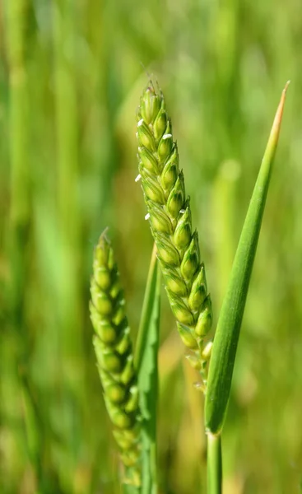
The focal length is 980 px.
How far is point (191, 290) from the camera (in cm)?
27.6
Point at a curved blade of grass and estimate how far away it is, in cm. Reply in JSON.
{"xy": [237, 292], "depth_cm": 28.2}
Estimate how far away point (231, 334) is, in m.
0.285
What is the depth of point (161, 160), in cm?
26.4
